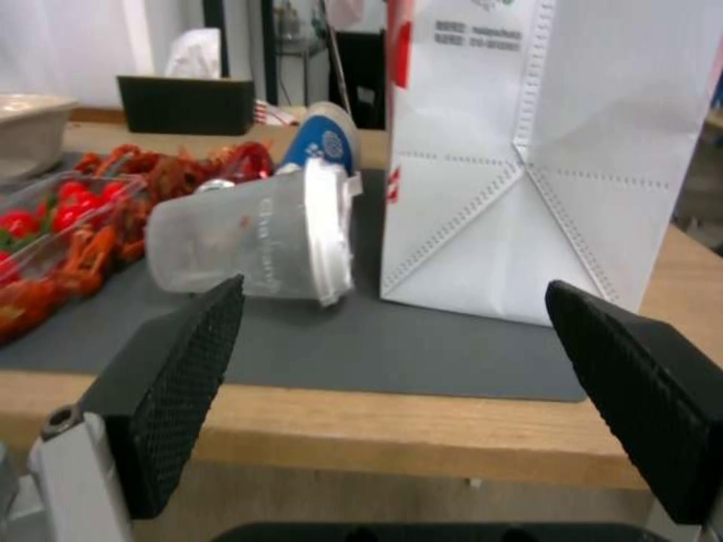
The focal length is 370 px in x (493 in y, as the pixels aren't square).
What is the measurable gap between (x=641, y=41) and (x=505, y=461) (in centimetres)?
20.6

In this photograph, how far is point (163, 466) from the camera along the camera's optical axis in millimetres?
76

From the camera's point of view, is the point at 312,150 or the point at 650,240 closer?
the point at 650,240

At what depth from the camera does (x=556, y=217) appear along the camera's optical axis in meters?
0.265

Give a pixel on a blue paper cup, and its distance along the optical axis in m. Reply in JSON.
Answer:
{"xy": [326, 143], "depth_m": 0.440}

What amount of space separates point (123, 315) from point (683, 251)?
0.572 meters

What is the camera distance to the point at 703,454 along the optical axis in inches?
2.69

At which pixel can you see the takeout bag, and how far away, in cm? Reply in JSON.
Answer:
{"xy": [520, 173], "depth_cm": 26.1}

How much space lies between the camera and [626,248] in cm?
25.8

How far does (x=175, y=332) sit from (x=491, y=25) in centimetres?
23.4

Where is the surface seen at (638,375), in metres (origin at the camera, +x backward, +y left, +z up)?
(-0.082, -0.063, -0.018)

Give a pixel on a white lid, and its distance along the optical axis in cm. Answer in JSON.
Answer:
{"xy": [328, 235], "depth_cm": 27.2}

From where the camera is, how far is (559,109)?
0.243 meters

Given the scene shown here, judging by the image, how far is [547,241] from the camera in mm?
271

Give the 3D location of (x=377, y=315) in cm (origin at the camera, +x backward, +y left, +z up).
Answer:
(-29.9, -1.2, -2.7)

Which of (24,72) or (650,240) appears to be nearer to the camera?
(650,240)

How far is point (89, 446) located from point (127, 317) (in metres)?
0.267

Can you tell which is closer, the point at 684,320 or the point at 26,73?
the point at 684,320

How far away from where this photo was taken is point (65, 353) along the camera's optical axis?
25.9 centimetres

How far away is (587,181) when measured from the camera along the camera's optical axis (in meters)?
0.252
